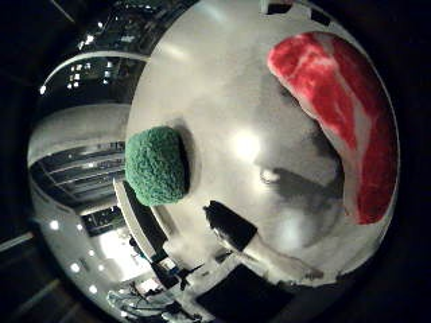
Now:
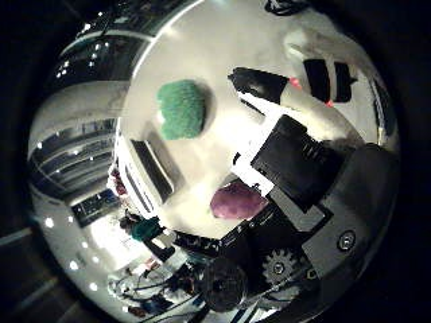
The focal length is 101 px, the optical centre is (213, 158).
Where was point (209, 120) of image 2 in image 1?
[194, 181]
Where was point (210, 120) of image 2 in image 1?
[196, 181]
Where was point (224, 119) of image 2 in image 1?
[211, 184]
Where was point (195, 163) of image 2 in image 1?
[186, 222]
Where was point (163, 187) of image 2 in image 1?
[156, 237]
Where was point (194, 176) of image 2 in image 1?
[187, 233]
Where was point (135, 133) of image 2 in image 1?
hidden
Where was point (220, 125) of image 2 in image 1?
[207, 192]
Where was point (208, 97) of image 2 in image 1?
[190, 149]
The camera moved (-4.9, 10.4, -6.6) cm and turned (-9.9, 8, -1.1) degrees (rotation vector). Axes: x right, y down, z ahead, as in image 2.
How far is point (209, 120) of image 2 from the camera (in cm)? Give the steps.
Match in image 1: (194, 181)
Lens distortion: small
Corrected for the turn = (194, 181) rotated by (9.9, -8, 1.1) degrees = (179, 163)
Shift in y = 163 - 120 = 43 px
Pixels from centre = 163 - 158 = 5 px
Depth = (focal length * move down - pixels from centre * move ahead) / shift = (101 * 10.4 - 5 * (-6.6)) / 43 = (1050.4 - (-33)) / 43 = 1083.4 / 43 = 25.2 cm
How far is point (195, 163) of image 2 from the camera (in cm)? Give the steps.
Match in image 1: (186, 222)
Lens distortion: too large to triangulate
Estimated depth: about 30.2 cm
